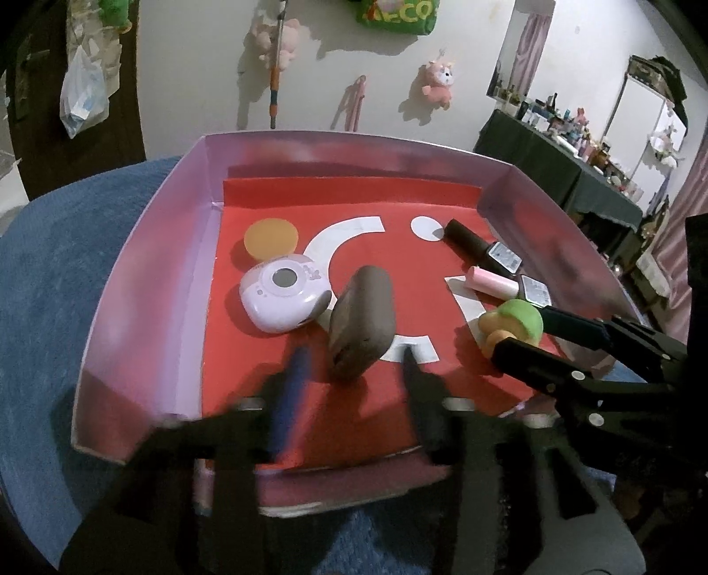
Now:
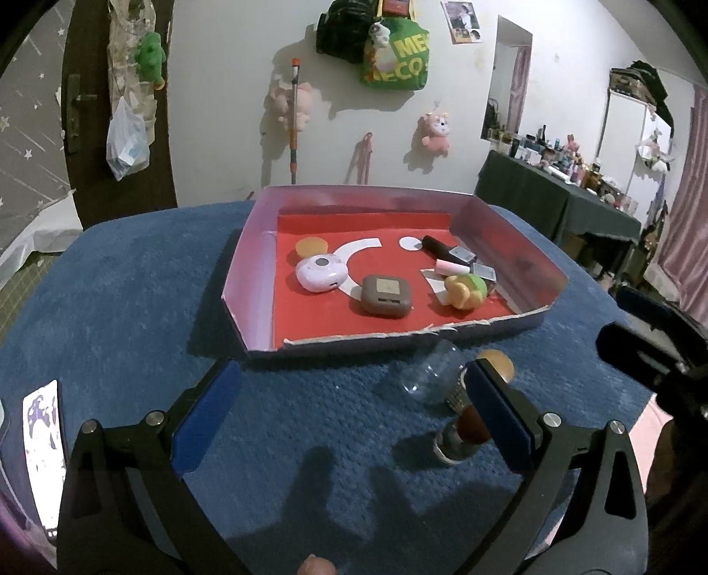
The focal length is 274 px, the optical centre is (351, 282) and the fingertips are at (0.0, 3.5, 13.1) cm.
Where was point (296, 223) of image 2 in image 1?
[254, 189]
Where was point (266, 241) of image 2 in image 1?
[201, 223]
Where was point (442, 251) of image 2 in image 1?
[477, 248]
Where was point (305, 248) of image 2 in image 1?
[262, 241]
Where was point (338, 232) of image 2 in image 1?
[320, 204]
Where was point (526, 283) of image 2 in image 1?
[570, 298]
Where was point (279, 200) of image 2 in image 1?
[230, 154]
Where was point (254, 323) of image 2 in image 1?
[170, 401]
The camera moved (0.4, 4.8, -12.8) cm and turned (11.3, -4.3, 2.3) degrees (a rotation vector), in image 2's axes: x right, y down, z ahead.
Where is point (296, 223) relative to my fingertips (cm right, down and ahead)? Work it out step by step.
Match in image 1: (254, 189)
Lens distortion: too large to triangulate
Depth by eye ≈ 35.2 cm
Right of the camera ≈ -7.2 cm
Down from the camera ≈ -7.9 cm
From the fingertips = (right, down, depth) - fingertips = (-7.2, -7.9, 35.2) - (0.0, 3.5, 13.1) = (-7.2, -11.4, 22.1) cm
If I closed now, would that point be between the fingertips? no
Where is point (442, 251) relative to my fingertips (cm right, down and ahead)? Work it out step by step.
Match in image 1: (477, 248)
Lens distortion: small
With the camera's turn undone = (477, 248) rotated by (-11.3, 4.3, -2.3) degrees = (501, 296)
Parallax in x = 501 - 442 = 59 px
Pixels from centre = 501 - 351 = 150 px
Depth = (focal length * move right - pixels from centre * move ahead) / parallax = (274 * 0.4 - 150 * (-12.8)) / 59 = (109.6 - (-1920)) / 59 = 2029.6 / 59 = 34.4 cm
Right of the camera ≈ 12.0 cm
Down from the camera ≈ -4.1 cm
From the fingertips = (right, down, depth) - fingertips = (12.0, -4.1, 34.4) - (0.0, 3.5, 13.1) = (12.0, -7.6, 21.3) cm
If I closed now, would that point be between the fingertips? no
